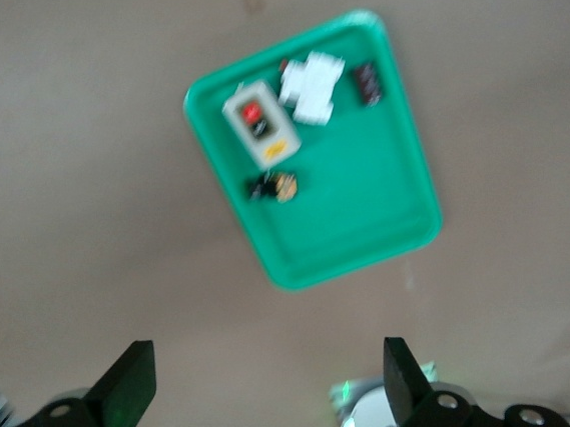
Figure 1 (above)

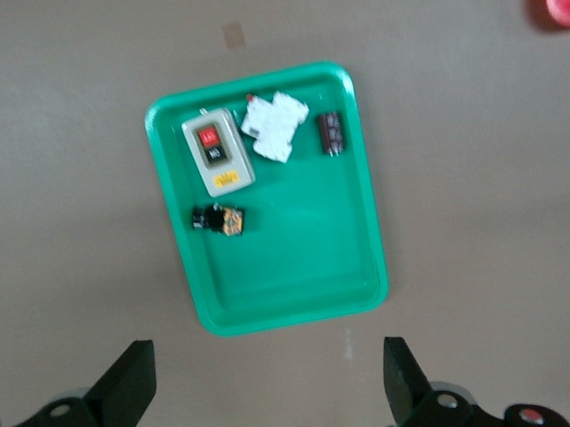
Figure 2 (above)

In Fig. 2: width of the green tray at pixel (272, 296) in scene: 26 cm
